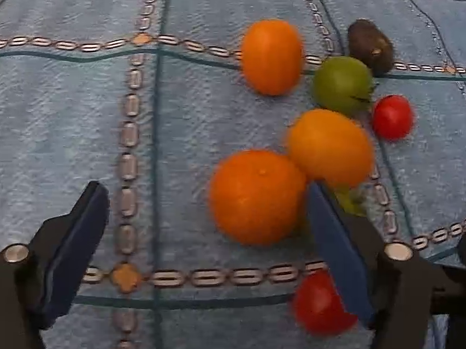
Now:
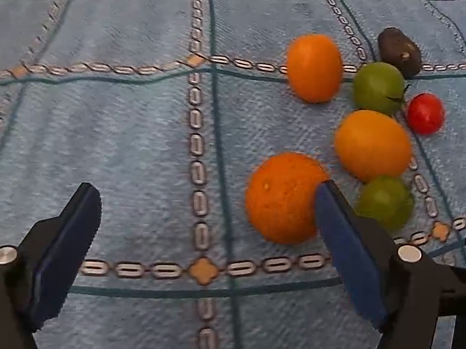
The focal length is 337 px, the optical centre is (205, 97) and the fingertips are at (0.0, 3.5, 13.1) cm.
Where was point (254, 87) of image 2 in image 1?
[203, 73]
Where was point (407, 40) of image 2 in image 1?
[380, 34]
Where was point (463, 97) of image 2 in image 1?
[436, 102]
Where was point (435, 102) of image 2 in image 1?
[405, 105]
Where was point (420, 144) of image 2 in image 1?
[384, 150]
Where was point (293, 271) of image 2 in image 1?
[226, 286]
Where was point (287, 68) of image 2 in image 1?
[242, 54]
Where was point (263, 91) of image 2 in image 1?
[213, 78]
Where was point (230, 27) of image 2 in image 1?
[186, 5]
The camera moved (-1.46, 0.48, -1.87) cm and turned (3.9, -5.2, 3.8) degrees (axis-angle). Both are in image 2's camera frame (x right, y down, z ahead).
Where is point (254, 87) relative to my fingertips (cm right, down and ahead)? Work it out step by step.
Match in image 1: (203, 73)
Lens distortion: small
Without the rotation = (203, 73) rotated by (-3.9, 5.2, -3.8) degrees = (233, 95)
Disparity in x = 233 − 254 = -21 px
Pixels from centre = 233 − 205 = 28 px
Depth = (focal length × move right − pixels from centre × move ahead) / disparity = (337 × (-1.46) − 28 × (-1.87)) / (-21) = (-492.02 − (-52.36)) / (-21) = -439.66 / (-21) = 20.9 cm
Right of the camera = (x − centre x) × depth / focal length = (254 − 205) × 20.9 / 337 = 3.0 cm
Down from the camera = (y − centre y) × depth / focal length = (87 − 97) × 20.9 / 337 = -0.6 cm
Offset = (right, down, depth) − fingertips = (3.0, -0.6, 20.9) − (0.0, 3.5, 13.1) = (3.0, -4.1, 7.8) cm
If I closed now, would that point be between the fingertips? no
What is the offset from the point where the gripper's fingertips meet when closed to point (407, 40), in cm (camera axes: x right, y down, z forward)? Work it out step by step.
Match in image 1: (380, 34)
Lens distortion: too large to triangulate
Depth by eye ≈ 21.9 cm
Right of the camera ≈ 15.2 cm
Down from the camera ≈ -4.3 cm
Offset = (right, down, depth) − fingertips = (15.2, -4.3, 21.9) − (0.0, 3.5, 13.1) = (15.2, -7.8, 8.8) cm
If I closed now, would that point be between the fingertips? no
